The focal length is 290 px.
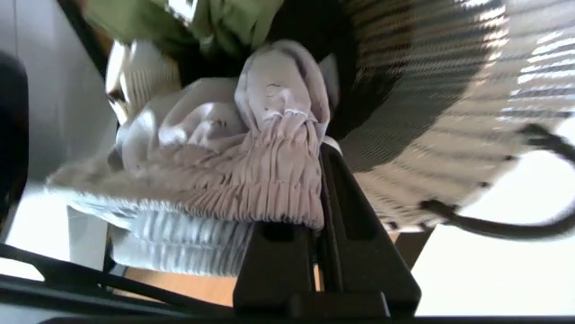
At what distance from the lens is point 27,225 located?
1.239 ft

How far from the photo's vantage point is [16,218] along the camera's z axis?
368 millimetres

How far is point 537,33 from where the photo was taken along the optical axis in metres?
0.356

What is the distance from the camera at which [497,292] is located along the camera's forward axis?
62.0 centimetres

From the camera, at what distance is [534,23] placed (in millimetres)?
363

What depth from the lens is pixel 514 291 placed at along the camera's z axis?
59.9 cm

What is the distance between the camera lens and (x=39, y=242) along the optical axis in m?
0.391

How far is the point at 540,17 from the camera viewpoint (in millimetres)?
359
